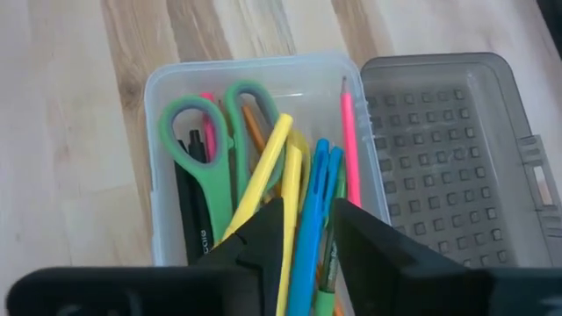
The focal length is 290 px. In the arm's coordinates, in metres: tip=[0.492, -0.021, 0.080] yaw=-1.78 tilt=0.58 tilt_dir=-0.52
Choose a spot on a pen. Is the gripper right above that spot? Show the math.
Pen: at (327, 161)
Going straight down, the gripper lands at: (272, 211)
Gap right in the picture ≈ 0.031 m
Gap up in the picture ≈ 0.032 m
Picture right, in the arm's axes = (cos(yaw), sin(yaw)) = (cos(-1.78), sin(-1.78)) = (-0.208, -0.978)
Picture up, in the arm's axes = (-sin(yaw), cos(yaw)) = (0.978, -0.208)
Move = gap right × picture right + gap up × picture up = 0.031 × (-0.208, -0.978) + 0.032 × (0.978, -0.208) = (0.025, -0.037) m
New position = tip + move = (0.492, -0.021) + (0.025, -0.037) = (0.517, -0.058) m
Length of the move = √(0.025² + (-0.037)²) = 0.045 m
Lined up (within 0.02 m)? 0.045 ≥ 0.02, so no
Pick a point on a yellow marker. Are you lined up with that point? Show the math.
Yellow marker: at (250, 198)
Going straight down, the gripper lands at: (272, 211)
Gap right in the picture ≈ -0.018 m
Gap up in the picture ≈ 0.007 m
Picture right, in the arm's axes = (cos(yaw), sin(yaw)) = (cos(-1.78), sin(-1.78)) = (-0.208, -0.978)
Picture up, in the arm's axes = (-sin(yaw), cos(yaw)) = (0.978, -0.208)
Move = gap right × picture right + gap up × picture up = -0.018 × (-0.208, -0.978) + 0.007 × (0.978, -0.208) = (0.011, 0.016) m
New position = tip + move = (0.492, -0.021) + (0.011, 0.016) = (0.503, -0.005) m
Length of the move = √(0.011² + 0.016²) = 0.019 m
Lined up (within 0.02 m)? 0.019 < 0.02, so yes
